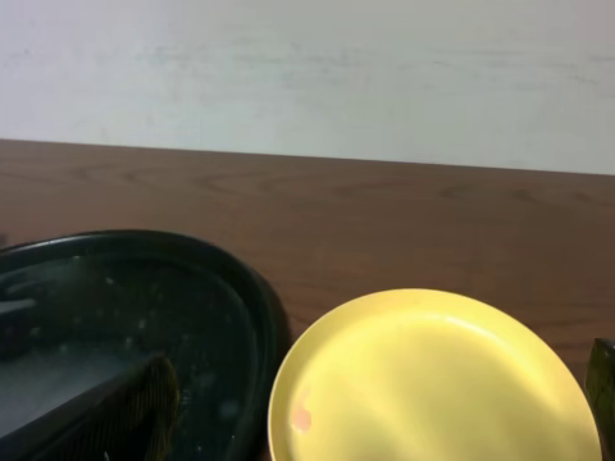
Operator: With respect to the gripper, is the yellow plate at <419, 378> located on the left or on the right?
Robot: right
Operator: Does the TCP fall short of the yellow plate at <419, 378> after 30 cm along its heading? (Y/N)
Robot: N.
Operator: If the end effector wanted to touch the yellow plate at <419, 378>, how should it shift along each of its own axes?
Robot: 3.3 cm to the right; 13.5 cm down; 13.9 cm forward.
